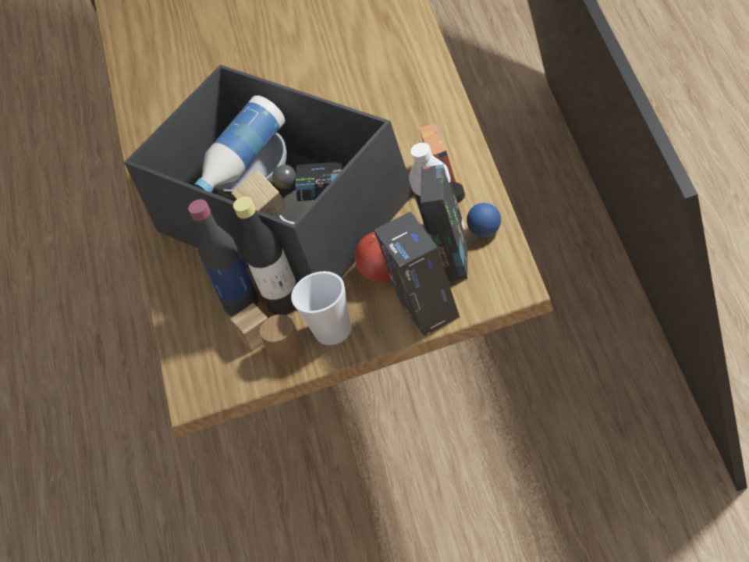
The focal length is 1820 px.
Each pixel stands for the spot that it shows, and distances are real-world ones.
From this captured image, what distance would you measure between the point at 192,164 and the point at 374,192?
1.243 feet

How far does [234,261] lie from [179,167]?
0.322m

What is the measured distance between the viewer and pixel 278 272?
2.890 m

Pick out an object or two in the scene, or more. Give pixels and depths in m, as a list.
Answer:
- bottle [222, 261]: 2.884 m
- ball [283, 176]: 2.981 m

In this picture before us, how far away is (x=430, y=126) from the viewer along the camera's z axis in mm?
3056

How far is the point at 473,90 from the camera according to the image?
418.0 centimetres

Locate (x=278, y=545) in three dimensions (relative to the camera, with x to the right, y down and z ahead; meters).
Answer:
(-0.182, 0.502, 3.443)

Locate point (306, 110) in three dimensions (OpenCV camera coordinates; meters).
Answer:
(-0.116, -0.289, 3.080)

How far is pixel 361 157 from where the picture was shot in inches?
114.95

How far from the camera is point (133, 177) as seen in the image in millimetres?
3068

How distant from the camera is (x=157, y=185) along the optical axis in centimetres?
303.2

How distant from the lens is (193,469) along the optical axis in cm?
362.3

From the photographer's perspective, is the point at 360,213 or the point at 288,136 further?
the point at 288,136

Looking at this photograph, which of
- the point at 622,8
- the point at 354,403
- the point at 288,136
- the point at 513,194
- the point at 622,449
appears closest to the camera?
the point at 288,136

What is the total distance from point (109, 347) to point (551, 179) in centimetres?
102.0

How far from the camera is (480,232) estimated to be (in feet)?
9.611

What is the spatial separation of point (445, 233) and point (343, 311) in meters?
0.200

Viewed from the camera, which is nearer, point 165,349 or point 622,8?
point 165,349
